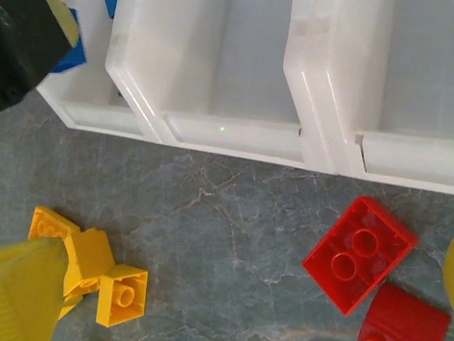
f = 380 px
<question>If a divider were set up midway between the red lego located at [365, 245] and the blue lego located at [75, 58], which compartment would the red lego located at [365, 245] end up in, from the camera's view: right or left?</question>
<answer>right</answer>
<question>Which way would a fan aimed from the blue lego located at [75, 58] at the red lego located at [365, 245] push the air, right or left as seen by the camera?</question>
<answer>right</answer>
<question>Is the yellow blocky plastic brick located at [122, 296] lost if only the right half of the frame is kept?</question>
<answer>yes</answer>
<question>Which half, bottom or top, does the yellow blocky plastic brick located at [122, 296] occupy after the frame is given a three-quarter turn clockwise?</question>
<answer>bottom</answer>
